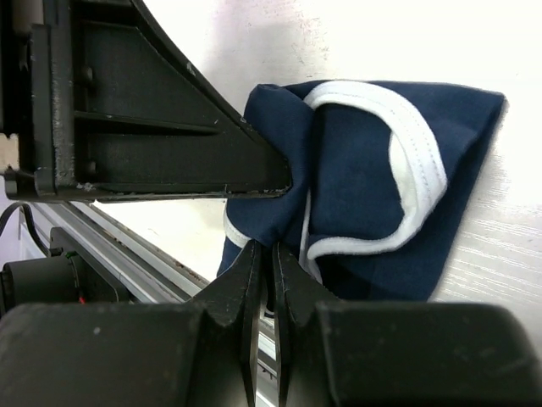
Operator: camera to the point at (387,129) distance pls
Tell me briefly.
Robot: The distance between the lens and the point at (387,129) is 4.7 in.
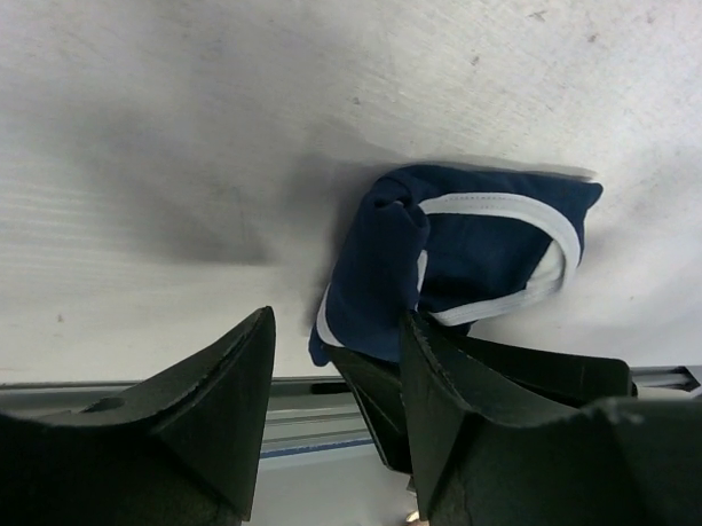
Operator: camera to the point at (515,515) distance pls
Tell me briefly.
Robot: The distance between the lens and the point at (515,515) is 2.0 in.
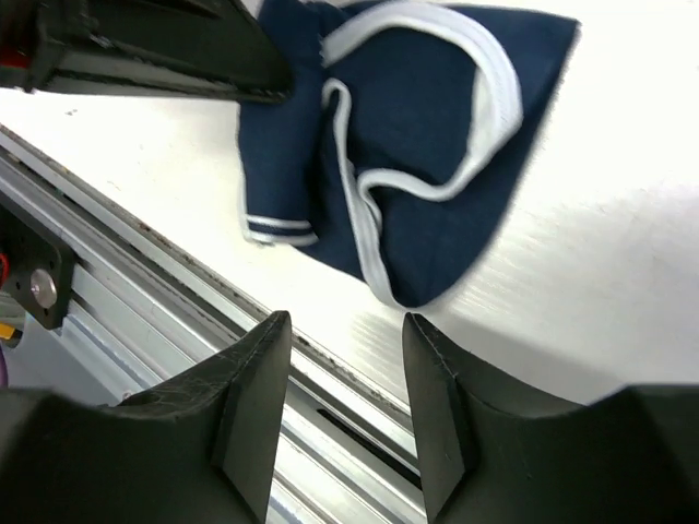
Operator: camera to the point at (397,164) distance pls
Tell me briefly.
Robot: The distance between the lens and the point at (397,164) is 6.5 in.
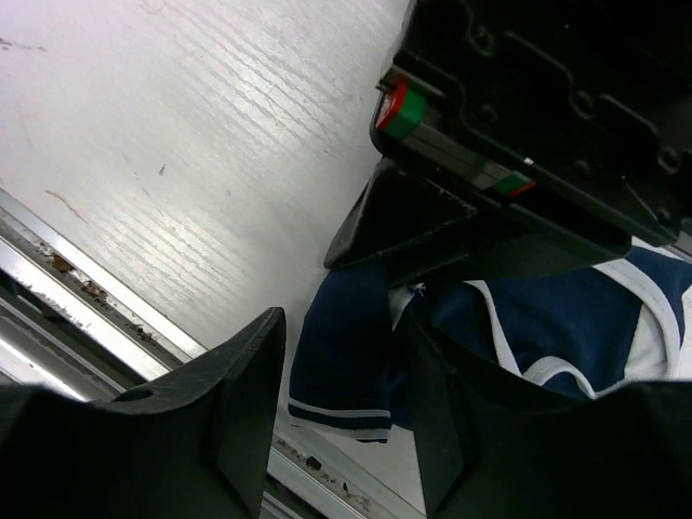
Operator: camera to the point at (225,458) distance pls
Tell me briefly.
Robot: The distance between the lens and the point at (225,458) is 3.2 in.
